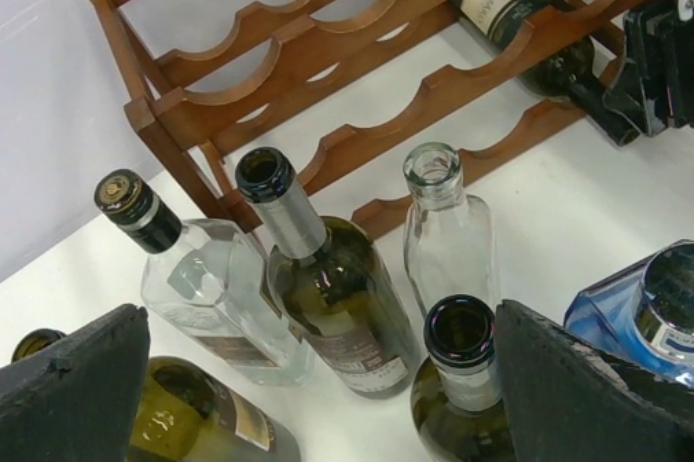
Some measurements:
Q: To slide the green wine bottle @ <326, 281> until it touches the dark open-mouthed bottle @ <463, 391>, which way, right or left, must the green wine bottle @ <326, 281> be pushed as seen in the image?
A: right
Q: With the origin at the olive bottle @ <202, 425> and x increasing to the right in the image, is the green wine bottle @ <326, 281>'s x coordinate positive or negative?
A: positive
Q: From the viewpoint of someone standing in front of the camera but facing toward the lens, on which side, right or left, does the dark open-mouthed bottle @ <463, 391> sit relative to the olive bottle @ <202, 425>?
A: left
